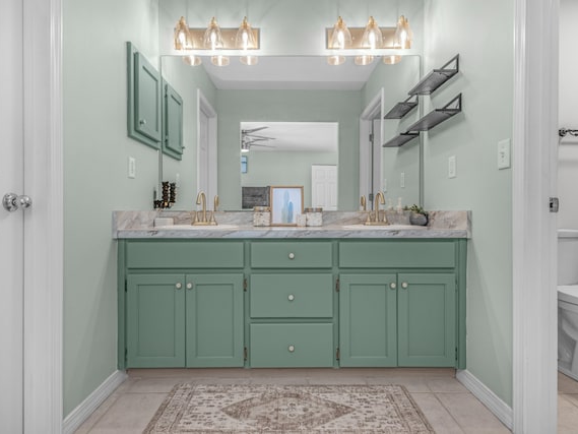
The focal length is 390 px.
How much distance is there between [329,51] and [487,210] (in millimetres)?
1456

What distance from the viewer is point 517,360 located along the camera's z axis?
5.20 feet

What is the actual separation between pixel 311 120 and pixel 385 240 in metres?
1.00

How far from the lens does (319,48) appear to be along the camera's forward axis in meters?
2.60

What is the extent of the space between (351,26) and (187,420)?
245cm

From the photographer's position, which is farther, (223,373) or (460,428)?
(223,373)

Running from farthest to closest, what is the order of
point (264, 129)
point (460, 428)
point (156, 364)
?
point (264, 129), point (156, 364), point (460, 428)

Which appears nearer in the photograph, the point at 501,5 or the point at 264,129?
the point at 501,5

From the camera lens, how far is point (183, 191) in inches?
101

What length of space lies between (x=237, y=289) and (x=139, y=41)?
152 cm

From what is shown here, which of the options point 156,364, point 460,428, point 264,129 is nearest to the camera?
point 460,428

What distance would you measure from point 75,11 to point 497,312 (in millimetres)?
2200

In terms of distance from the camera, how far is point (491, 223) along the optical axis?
180cm

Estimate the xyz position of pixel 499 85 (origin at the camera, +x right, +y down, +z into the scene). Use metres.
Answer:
(0.91, -0.57, 1.71)

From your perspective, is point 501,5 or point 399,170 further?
point 399,170

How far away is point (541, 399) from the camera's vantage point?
5.02 feet

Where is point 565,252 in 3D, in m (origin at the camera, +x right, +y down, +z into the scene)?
(1.57, 0.20, 2.25)

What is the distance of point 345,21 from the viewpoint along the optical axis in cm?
258

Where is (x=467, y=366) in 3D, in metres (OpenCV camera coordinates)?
(0.91, 0.76, 2.02)

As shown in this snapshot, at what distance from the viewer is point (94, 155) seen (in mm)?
1767

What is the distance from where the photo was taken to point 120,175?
2.02 meters

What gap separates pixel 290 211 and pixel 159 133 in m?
0.96

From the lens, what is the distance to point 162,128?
250 cm
